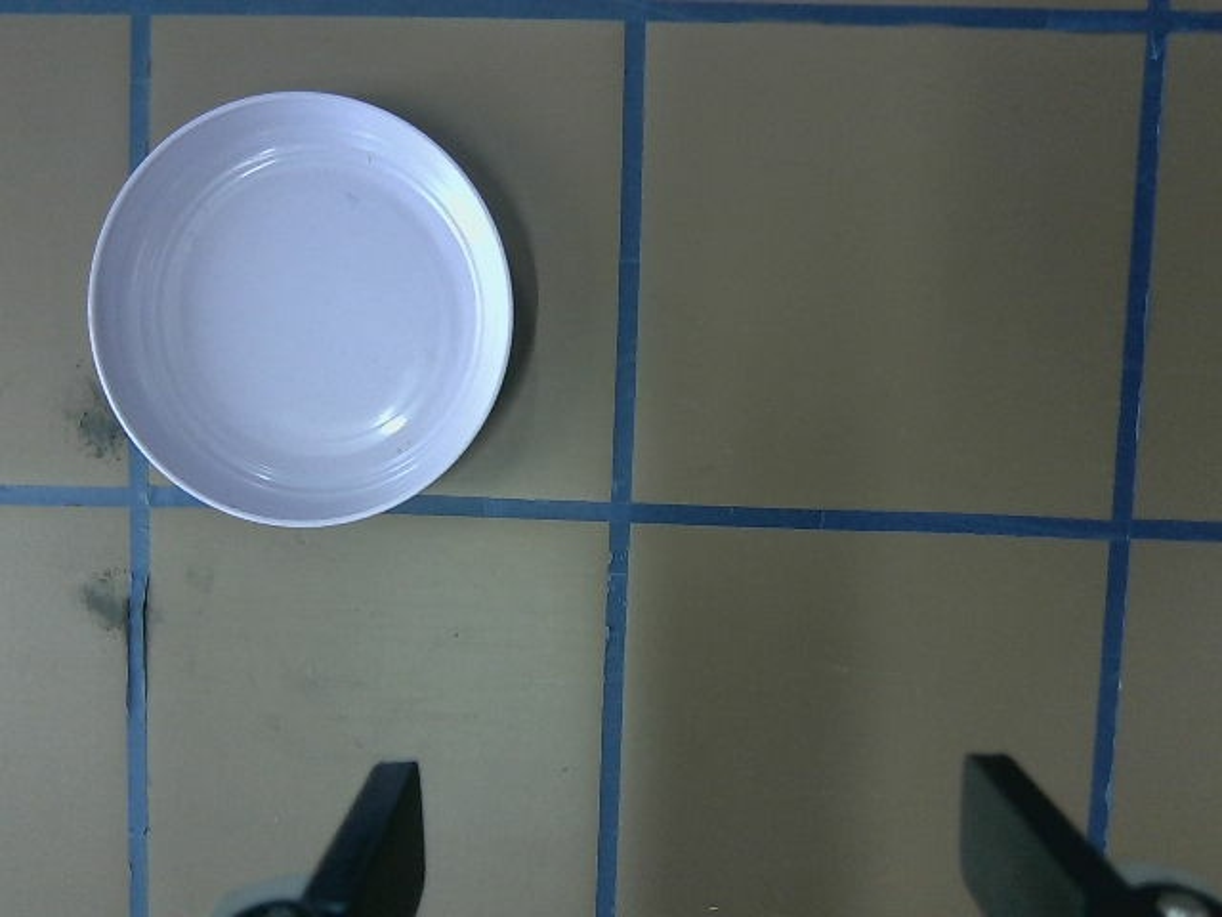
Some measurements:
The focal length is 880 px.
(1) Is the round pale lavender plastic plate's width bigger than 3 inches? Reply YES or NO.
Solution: YES.
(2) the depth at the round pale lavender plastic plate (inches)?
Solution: About 16.8 inches.
